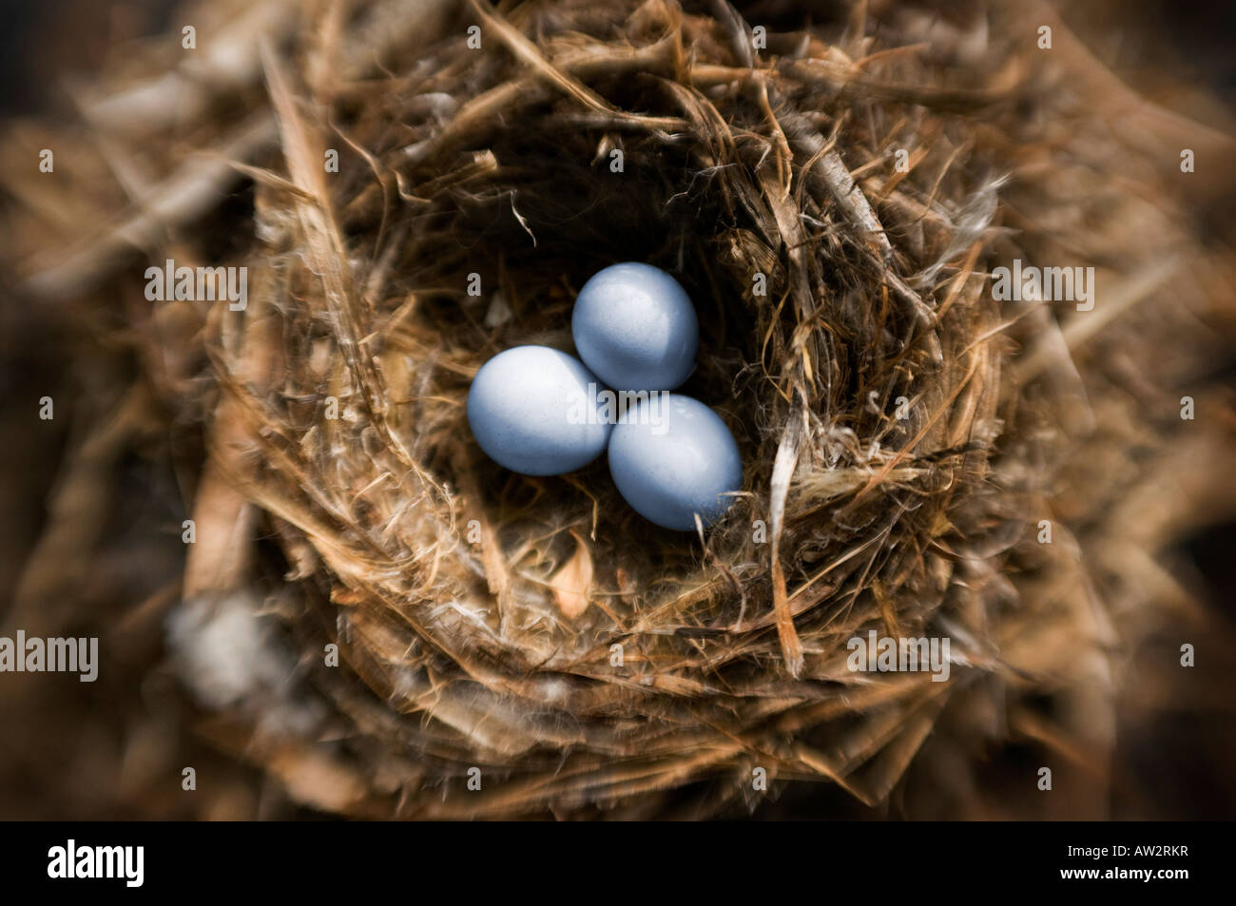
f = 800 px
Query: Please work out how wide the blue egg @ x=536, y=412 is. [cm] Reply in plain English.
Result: To grasp the blue egg @ x=536, y=412, the gripper must open about 1.7 cm.
